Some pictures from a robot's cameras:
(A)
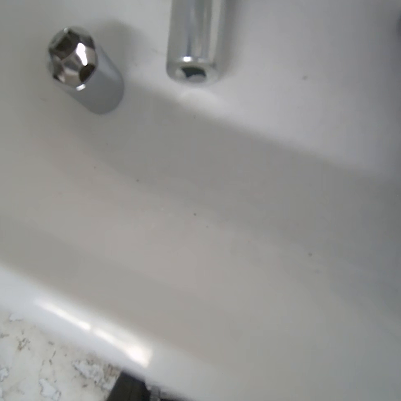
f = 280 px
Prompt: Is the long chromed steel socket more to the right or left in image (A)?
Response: Left.

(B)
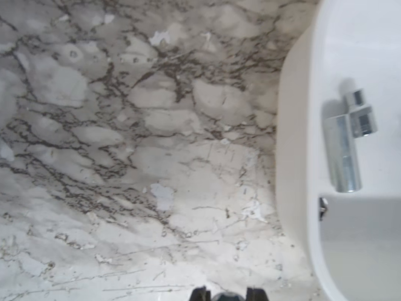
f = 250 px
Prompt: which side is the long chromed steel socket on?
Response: Right.

